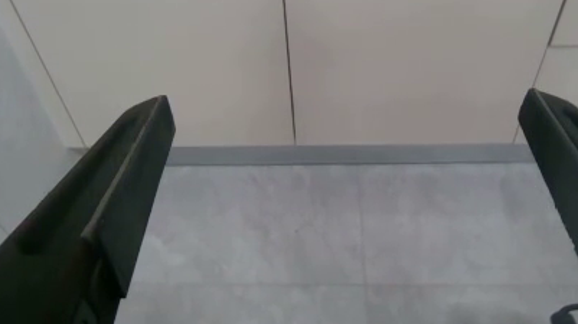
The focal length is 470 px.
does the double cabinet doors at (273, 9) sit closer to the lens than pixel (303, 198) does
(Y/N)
Y
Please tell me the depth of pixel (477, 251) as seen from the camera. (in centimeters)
Roughly 87.8 cm.
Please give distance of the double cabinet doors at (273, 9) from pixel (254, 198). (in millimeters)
My estimate is 445 mm.
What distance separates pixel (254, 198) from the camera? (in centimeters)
I'd say 102.5 cm.
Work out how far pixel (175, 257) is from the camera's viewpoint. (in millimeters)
Roughly 931 mm from the viewpoint.
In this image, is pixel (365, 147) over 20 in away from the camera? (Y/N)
Y
